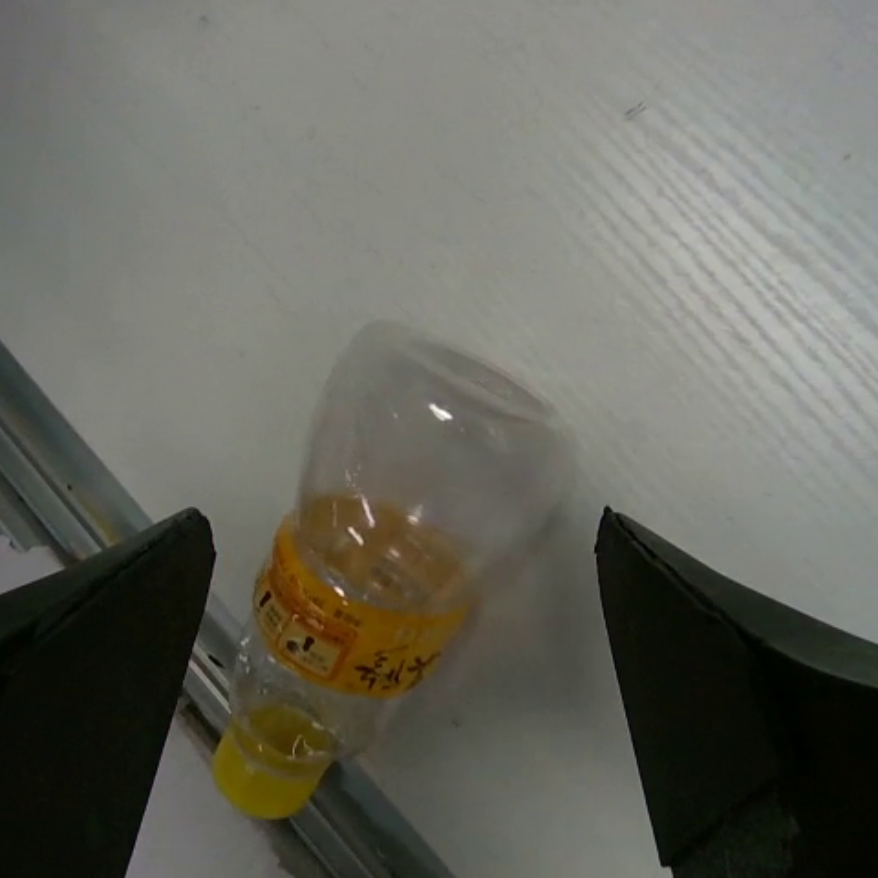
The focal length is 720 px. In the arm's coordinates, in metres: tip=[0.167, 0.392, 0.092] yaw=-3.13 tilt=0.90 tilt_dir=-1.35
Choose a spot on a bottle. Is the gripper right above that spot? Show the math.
Bottle: at (439, 465)
Going straight down, the gripper lands at: (474, 500)
Offset right in the image ≈ -0.011 m
Offset up in the image ≈ 0.011 m
Image right, in the arm's axes = (cos(yaw), sin(yaw)) = (cos(-3.13), sin(-3.13)) = (-1.000, -0.012)
Image up, in the arm's axes = (-sin(yaw), cos(yaw)) = (0.012, -1.000)
Move = offset right · image right + offset up · image up = -0.011 · (-1.000, -0.012) + 0.011 · (0.012, -1.000) = (0.011, -0.011) m
Target = tip + move = (0.167, 0.392) + (0.011, -0.011) = (0.178, 0.381) m
Distance to move = √(0.011² + (-0.011)²) = 0.016 m
Lined up (within 0.02 m)? 0.016 < 0.02, so yes
